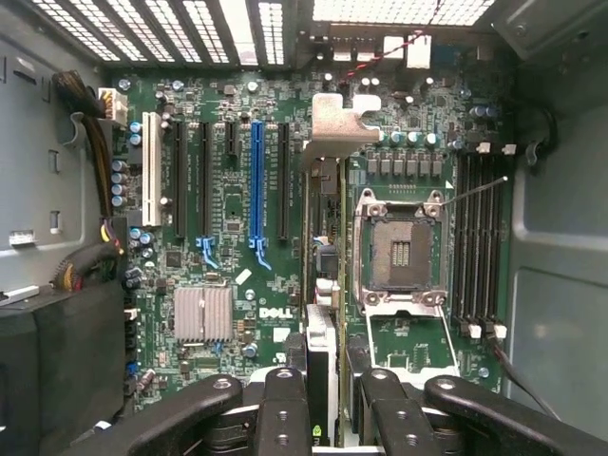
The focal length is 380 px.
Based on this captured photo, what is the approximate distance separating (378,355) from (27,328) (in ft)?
0.789

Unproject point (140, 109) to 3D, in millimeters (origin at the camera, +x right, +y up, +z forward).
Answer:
(-128, 97, 293)

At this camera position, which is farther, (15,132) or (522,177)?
(522,177)

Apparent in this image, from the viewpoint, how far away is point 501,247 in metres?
0.306

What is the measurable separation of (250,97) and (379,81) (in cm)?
10.3

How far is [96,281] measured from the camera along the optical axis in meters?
0.250

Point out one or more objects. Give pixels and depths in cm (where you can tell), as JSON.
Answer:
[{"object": "finned metal heat sink", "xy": [202, 313], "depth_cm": 29.4}, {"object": "card", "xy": [321, 323]}, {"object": "motherboard", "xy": [237, 200], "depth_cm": 29.8}, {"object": "open processor socket", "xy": [399, 251], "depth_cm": 30.2}]

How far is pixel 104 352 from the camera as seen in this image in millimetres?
250

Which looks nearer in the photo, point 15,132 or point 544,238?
point 15,132

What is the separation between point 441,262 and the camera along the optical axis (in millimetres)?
303

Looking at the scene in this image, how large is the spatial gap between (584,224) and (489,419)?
20.5 cm

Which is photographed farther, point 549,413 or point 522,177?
point 522,177

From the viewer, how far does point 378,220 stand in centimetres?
29.9

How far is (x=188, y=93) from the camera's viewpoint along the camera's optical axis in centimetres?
29.3

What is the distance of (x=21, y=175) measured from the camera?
0.207 meters

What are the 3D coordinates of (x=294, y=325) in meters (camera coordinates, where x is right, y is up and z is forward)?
(-0.007, -0.075, 0.305)

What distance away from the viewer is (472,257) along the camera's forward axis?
0.993ft

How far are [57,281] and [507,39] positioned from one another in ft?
1.088
